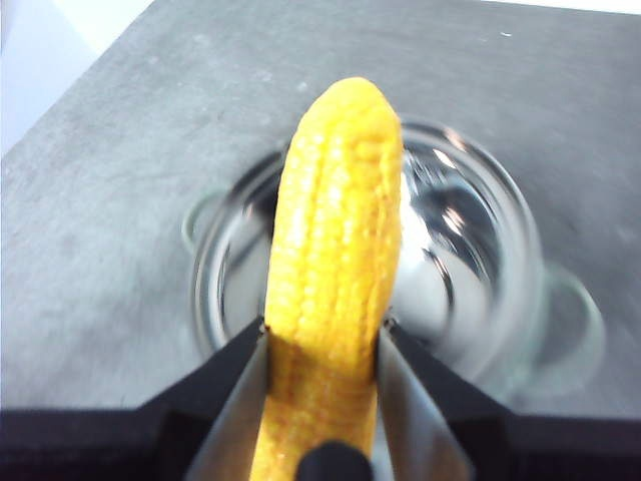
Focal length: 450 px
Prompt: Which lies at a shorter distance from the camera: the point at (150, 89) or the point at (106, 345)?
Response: the point at (106, 345)

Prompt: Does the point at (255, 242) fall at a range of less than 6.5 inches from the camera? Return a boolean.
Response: false

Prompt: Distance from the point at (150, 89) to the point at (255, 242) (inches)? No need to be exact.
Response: 17 inches

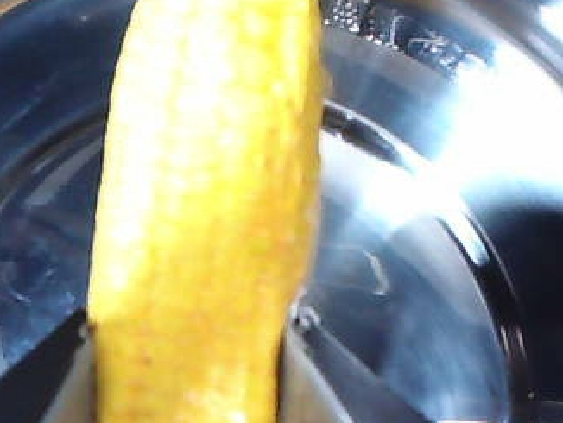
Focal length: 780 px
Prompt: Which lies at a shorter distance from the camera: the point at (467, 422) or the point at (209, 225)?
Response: the point at (209, 225)

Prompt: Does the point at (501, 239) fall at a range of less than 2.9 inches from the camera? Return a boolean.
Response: false

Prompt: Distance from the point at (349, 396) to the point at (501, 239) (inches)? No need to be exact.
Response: 3 inches

